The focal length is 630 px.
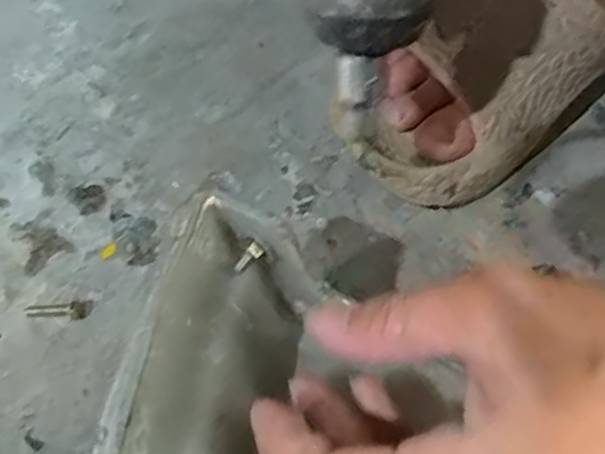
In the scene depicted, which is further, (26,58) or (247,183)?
(26,58)

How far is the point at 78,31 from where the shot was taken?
1.464ft

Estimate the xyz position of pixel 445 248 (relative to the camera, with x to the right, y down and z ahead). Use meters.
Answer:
(0.081, 0.012, 0.360)

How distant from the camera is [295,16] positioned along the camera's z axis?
0.452 metres

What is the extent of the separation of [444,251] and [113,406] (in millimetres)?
219

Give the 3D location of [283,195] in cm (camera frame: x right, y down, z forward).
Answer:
(-1.1, -1.8, 37.4)

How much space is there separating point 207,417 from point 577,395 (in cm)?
12.4

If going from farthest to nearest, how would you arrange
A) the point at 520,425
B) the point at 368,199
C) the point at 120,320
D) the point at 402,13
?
the point at 368,199, the point at 120,320, the point at 402,13, the point at 520,425

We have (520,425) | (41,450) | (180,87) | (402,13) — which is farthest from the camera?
(180,87)

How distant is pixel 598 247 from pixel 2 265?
33.4cm

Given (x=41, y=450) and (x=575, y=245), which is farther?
(x=575, y=245)

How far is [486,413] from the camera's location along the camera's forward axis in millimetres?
166

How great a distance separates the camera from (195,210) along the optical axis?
0.821 feet

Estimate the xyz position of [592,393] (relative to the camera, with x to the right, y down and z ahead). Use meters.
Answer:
(0.074, 0.043, 0.161)

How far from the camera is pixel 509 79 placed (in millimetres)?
344

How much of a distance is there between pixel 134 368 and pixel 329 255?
0.170 m

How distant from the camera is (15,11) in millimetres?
457

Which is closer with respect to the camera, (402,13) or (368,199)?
(402,13)

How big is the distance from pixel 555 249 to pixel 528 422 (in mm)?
219

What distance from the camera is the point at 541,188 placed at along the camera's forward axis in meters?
0.378

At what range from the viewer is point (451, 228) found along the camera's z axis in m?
0.366

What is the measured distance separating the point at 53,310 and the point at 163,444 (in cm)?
15.4

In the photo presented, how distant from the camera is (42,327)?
0.332 metres
